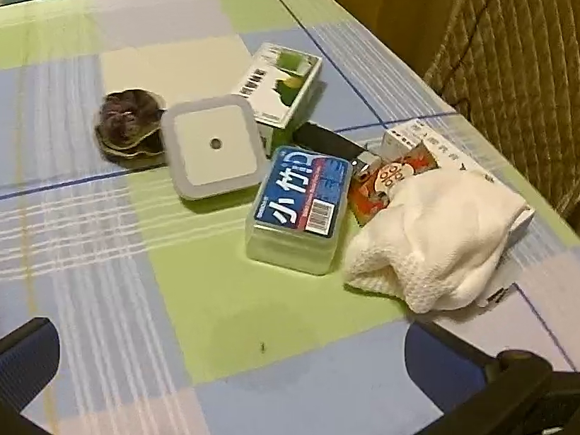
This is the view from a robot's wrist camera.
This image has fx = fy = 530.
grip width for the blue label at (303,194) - 0.05 meters
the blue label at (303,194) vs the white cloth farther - the blue label
